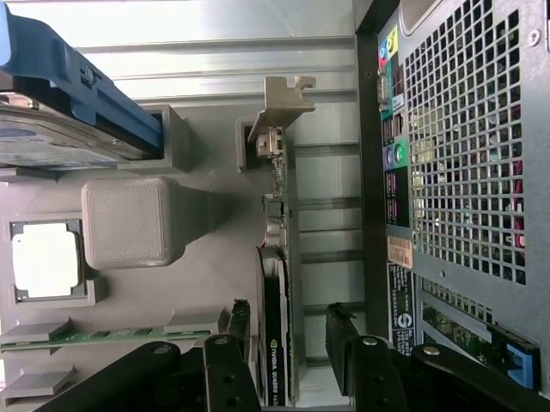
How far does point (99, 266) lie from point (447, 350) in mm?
109

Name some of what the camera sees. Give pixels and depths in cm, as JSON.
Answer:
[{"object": "gpu", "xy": [277, 249], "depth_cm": 17.8}]

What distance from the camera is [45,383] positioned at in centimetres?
22.3

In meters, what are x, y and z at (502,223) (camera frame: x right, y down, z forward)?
(0.083, 0.005, 0.122)

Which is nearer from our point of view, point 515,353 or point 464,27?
point 515,353

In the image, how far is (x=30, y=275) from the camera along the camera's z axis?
0.737 ft

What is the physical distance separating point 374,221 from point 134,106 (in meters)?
0.17

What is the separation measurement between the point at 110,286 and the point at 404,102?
232 mm

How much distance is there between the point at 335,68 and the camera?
25.1 cm

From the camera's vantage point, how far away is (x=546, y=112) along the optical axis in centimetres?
10.0

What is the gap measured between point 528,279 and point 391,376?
63 millimetres

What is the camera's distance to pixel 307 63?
25.0cm

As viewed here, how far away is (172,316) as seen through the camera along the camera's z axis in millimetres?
244

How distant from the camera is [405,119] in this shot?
0.647ft

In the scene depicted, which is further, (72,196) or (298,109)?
(72,196)

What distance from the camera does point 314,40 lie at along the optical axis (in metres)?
0.25

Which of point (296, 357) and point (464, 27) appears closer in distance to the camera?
point (464, 27)

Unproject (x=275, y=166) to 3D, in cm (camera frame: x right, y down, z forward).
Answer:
(0.1, -2.4, 18.7)
